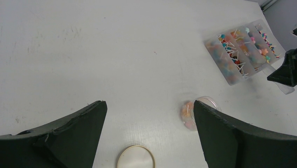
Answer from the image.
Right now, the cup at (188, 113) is 29 cm from the gripper tips.
